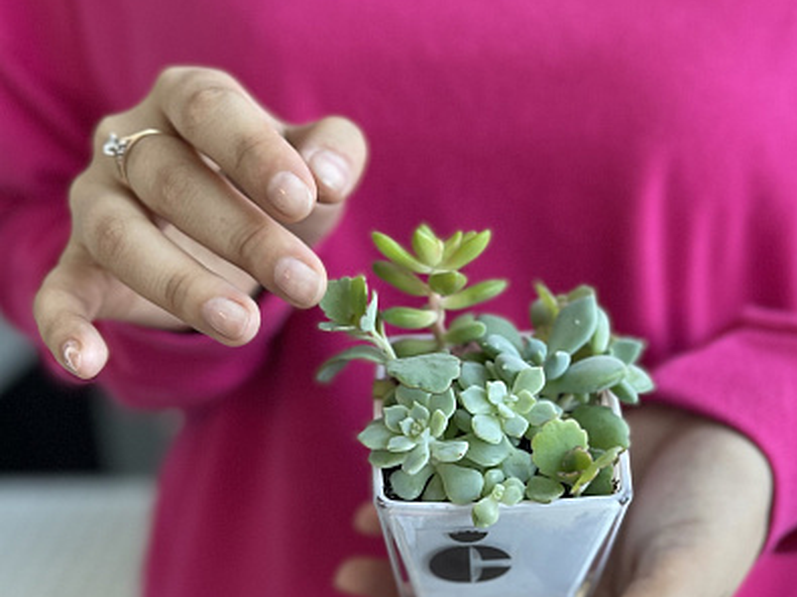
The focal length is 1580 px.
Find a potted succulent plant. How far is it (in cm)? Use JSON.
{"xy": [491, 438], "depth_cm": 40.7}
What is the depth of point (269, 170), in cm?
40.3
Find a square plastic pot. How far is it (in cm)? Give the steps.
Pixel: (501, 561)
Edges: (394, 573), (610, 547)
Apparent size = sqrt((610 - 394)^2 + (573 - 547)^2) = 218 px
Physical size ≈ 6.3 cm
Distance from the camera = focal length * physical size / apparent size = 1580 * 6.3 / 218 = 45.7 cm
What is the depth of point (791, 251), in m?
0.565
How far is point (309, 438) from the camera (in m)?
0.580
